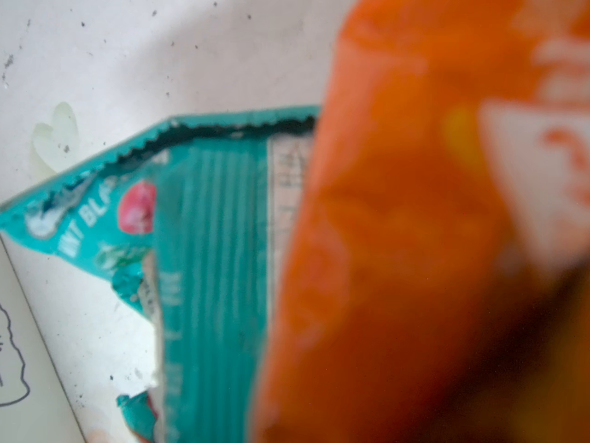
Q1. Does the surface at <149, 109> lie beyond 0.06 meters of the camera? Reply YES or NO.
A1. YES

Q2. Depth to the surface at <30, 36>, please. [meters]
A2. 0.158

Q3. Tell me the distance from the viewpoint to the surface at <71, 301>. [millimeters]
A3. 169

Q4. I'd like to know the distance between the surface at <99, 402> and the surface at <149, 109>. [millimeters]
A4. 143

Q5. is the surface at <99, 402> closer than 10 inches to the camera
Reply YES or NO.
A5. YES

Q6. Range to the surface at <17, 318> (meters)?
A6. 0.175

